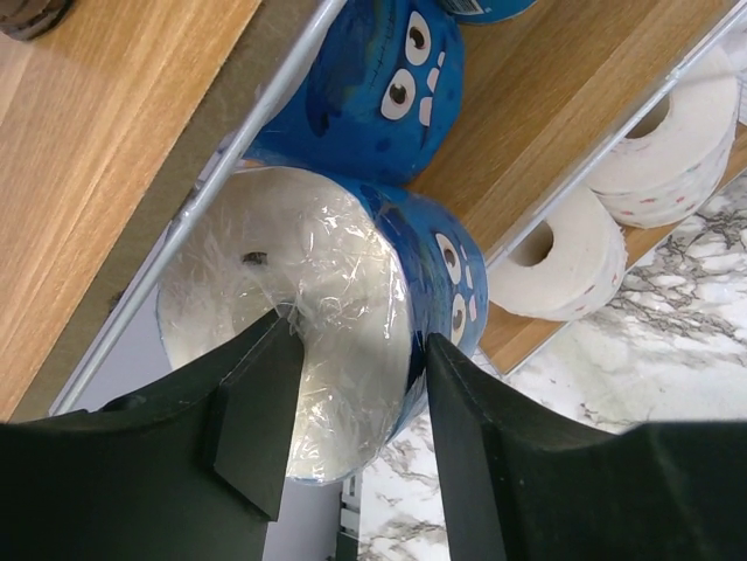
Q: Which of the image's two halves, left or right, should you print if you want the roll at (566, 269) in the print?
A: right
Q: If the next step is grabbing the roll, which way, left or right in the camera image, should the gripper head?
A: right
